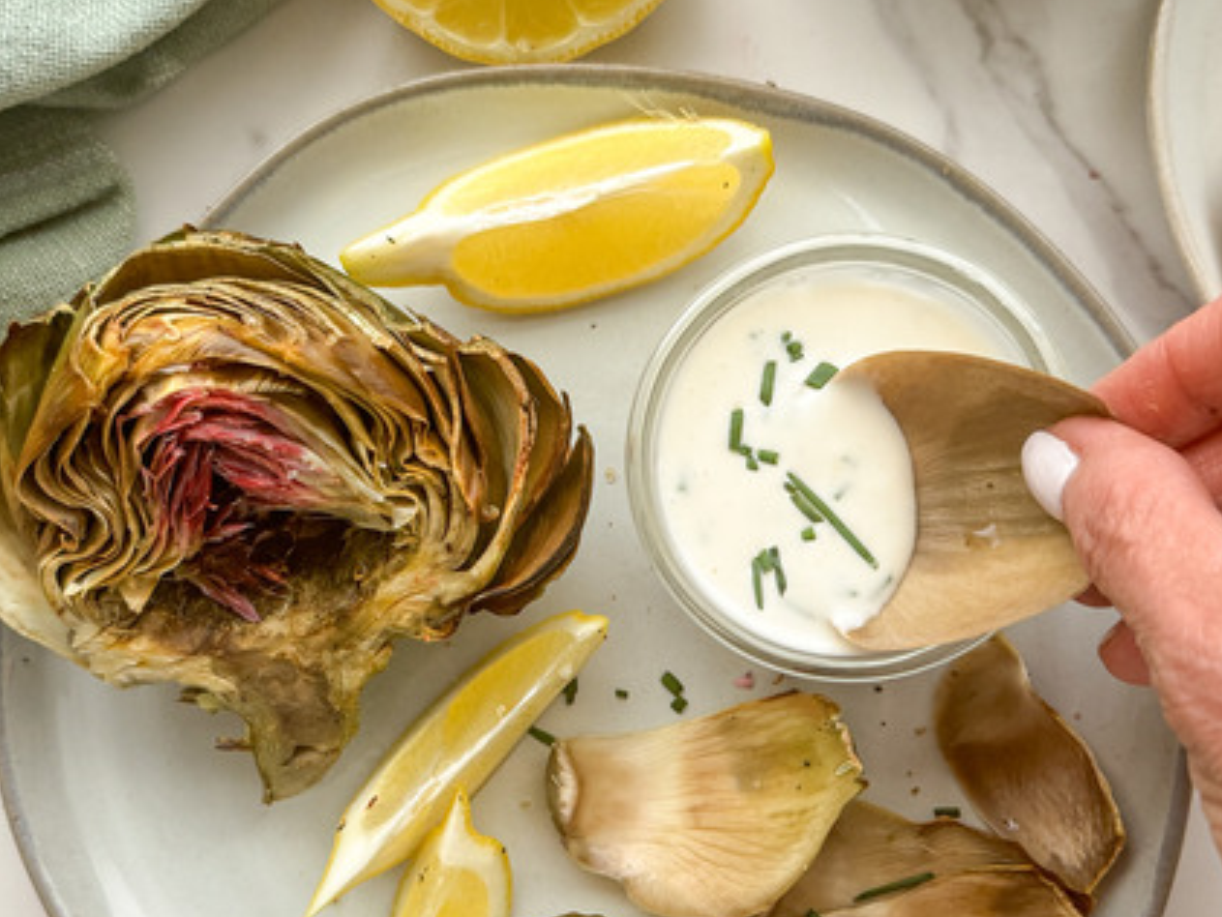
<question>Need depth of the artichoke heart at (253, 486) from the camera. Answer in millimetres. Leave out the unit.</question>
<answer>398</answer>
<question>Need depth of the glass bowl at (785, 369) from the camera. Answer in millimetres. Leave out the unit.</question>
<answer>425</answer>
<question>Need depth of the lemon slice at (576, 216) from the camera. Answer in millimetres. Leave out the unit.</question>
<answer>434</answer>
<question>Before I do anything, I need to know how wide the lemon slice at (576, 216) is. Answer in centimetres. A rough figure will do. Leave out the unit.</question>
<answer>3</answer>
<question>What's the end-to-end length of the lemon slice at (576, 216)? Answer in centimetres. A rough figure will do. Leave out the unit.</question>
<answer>8</answer>
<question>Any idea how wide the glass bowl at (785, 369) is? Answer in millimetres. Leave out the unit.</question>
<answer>75</answer>
